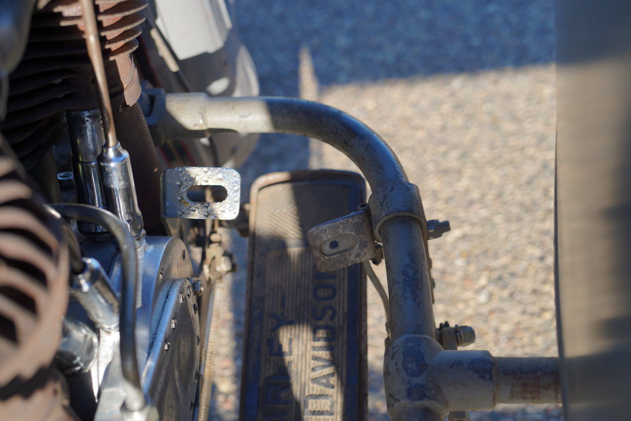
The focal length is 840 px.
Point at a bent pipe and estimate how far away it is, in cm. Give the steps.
Position in the image: (405, 264)
Opposite edges: (203, 93), (493, 403)
Size in pixels = sqrt((493 - 203)^2 + (403 - 93)^2) = 424 px
Physical size: about 30.6 cm
Depth = focal length * physical size / size in pixels = 840 * 30.6 / 424 = 60.6 cm
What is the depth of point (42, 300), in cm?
48.1
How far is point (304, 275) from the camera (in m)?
0.791
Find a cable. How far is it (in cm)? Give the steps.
Position in the image: (125, 296)
Opposite edges: (98, 207), (144, 405)
Size in pixels = sqrt((144 - 98)^2 + (405 - 207)^2) = 203 px
Physical size: about 13.0 cm
Depth = focal length * physical size / size in pixels = 840 * 13.0 / 203 = 53.8 cm
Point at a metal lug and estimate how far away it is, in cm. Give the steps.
Position in the image: (200, 178)
Opposite edges: (162, 193), (240, 193)
Size in pixels = 240 - 162 = 78 px
Physical size: about 6.6 cm
Depth = focal length * physical size / size in pixels = 840 * 6.6 / 78 = 71.1 cm
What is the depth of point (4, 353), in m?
0.469
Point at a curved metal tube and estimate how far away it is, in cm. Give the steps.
Position in the image: (354, 148)
Opposite edges: (197, 93), (433, 322)
Size in pixels = sqrt((433 - 197)^2 + (322 - 93)^2) = 329 px
Physical size: about 28.9 cm
Depth = focal length * physical size / size in pixels = 840 * 28.9 / 329 = 73.8 cm
